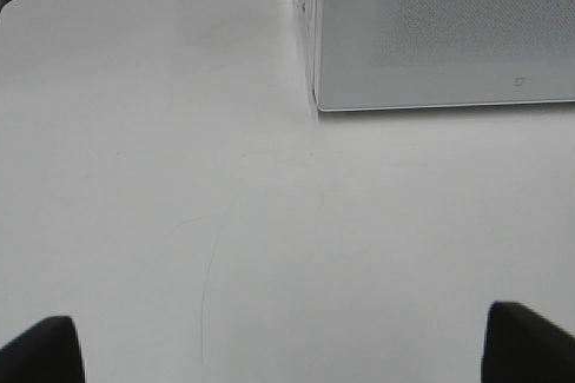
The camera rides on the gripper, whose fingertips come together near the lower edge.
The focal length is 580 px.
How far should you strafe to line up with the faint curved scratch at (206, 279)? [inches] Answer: left 2.1 inches
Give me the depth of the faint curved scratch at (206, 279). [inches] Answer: 16.8 inches
